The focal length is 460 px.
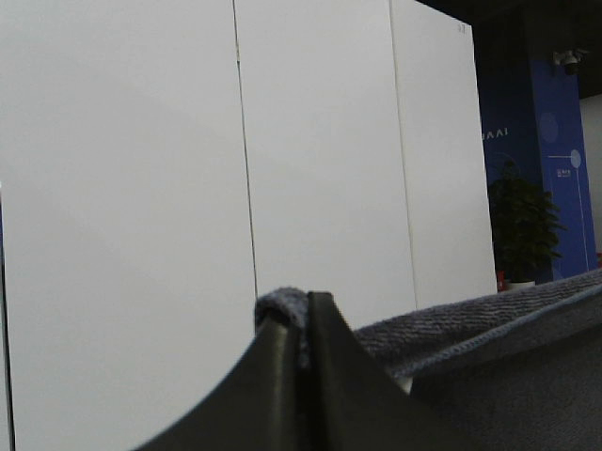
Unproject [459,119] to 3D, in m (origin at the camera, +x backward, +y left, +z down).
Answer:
(-1.372, -0.471, -0.251)

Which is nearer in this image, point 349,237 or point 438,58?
point 349,237

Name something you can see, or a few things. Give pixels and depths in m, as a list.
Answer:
- dark potted plant (522,221): 5.671 m
- blue wall (555,169): 6.106 m

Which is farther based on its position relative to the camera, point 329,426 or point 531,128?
point 531,128

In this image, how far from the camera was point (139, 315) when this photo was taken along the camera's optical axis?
76.5 centimetres

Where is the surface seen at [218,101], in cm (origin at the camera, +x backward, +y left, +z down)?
(-89.6, 15.7, -19.9)

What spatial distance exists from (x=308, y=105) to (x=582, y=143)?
6.88 metres

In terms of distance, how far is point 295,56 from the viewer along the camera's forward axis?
3.325 ft

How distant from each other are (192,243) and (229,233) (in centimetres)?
7.7

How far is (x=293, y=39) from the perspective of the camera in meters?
1.01

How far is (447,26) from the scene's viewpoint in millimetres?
1376

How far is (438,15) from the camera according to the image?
53.15 inches

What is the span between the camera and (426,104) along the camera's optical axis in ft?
4.17

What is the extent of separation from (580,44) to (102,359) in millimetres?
7824

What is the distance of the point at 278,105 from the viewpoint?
0.97 metres

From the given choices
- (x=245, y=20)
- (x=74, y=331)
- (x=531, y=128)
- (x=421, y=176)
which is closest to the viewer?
(x=74, y=331)

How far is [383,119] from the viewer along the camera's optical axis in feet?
3.80

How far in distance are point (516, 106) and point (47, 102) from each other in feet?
21.46
